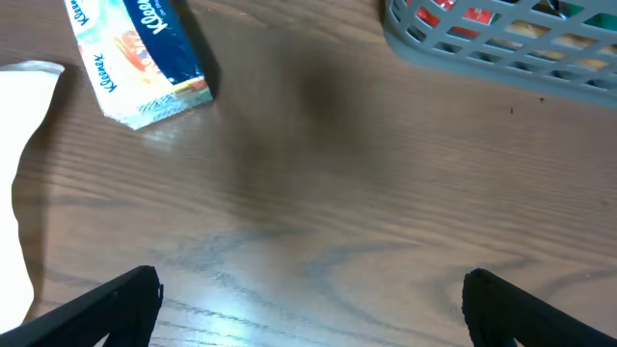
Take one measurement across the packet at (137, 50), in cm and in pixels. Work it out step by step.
Actual span: about 7.2 cm
Endpoints: (87, 70), (183, 33)
Span in pixels = sqrt((183 - 87)^2 + (70 - 33)^2) = 103 px
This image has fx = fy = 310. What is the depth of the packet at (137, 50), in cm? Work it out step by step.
Distance = focal length * actual span / span in pixels = 310 * 7.2 / 103 = 21.7 cm
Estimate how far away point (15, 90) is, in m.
0.227
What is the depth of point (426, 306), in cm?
27.2
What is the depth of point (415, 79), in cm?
30.8
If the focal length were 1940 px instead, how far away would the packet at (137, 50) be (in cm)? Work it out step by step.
Distance = focal length * actual span / span in pixels = 1940 * 7.2 / 103 = 135.6 cm
